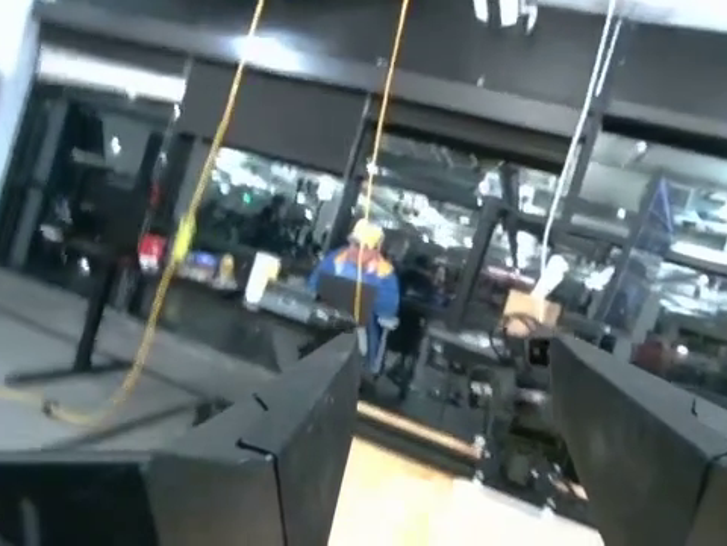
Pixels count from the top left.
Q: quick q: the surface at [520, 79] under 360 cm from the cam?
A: Yes
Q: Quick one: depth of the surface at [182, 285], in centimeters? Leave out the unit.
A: 227.9
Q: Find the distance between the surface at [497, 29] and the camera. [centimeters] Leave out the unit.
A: 261.6
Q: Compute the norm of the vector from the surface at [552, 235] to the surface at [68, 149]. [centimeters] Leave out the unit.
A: 319.6
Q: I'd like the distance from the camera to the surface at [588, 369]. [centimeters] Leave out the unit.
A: 8.1
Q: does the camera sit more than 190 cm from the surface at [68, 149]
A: Yes
